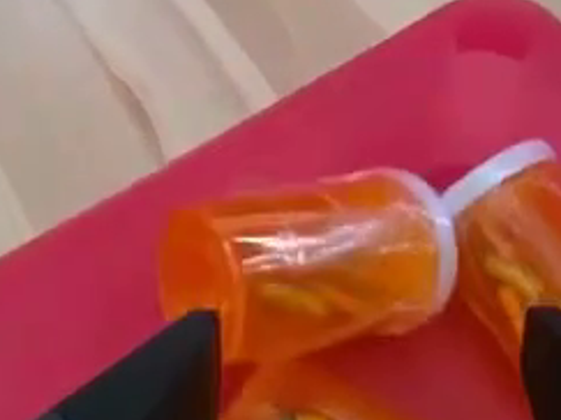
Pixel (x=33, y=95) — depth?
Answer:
From where the picture was taken, pixel (x=33, y=95) is about 27.6 cm away.
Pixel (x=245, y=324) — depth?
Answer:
From where the picture was taken, pixel (x=245, y=324) is about 17.4 cm away.
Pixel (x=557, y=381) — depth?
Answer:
From where the picture was taken, pixel (x=557, y=381) is about 9.6 cm away.
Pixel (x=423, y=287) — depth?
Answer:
From where the picture was taken, pixel (x=423, y=287) is about 18.6 cm away.
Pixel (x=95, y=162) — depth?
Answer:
From where the picture was taken, pixel (x=95, y=162) is about 26.0 cm away.
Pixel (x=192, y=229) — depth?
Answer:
From where the picture was taken, pixel (x=192, y=229) is about 18.1 cm away.
